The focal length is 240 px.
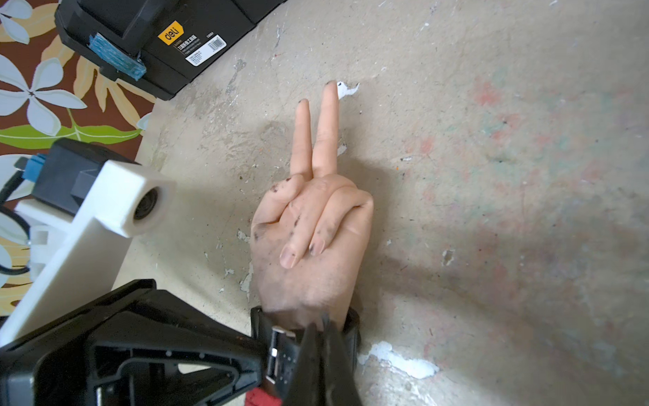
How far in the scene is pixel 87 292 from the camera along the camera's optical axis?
0.416 ft

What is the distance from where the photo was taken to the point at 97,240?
0.380 feet

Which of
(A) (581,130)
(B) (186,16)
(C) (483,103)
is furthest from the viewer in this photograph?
(B) (186,16)

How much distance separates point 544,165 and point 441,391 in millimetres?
133

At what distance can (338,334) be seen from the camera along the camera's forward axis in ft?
0.281

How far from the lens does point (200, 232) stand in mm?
315

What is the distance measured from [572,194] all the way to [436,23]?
0.507 feet

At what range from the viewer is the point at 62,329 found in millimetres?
105

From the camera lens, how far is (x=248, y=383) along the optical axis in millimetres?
124

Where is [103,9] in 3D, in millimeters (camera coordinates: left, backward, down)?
(320, -330, -261)

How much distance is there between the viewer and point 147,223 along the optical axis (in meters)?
0.129

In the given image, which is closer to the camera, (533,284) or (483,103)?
(533,284)

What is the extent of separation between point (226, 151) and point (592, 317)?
362mm

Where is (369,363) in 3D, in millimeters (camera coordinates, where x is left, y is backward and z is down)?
(-30, -161, 101)

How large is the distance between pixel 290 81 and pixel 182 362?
0.273 m

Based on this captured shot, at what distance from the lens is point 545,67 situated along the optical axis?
0.147 meters

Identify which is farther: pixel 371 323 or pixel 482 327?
pixel 371 323

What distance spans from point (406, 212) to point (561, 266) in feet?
0.269

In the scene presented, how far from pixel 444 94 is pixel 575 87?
6.8 centimetres

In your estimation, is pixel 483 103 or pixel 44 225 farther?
pixel 483 103

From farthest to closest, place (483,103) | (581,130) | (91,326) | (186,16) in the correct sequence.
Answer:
1. (186,16)
2. (483,103)
3. (581,130)
4. (91,326)

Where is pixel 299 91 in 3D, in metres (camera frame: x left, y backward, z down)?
(0.029, -0.270, -0.119)

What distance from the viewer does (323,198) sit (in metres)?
0.144
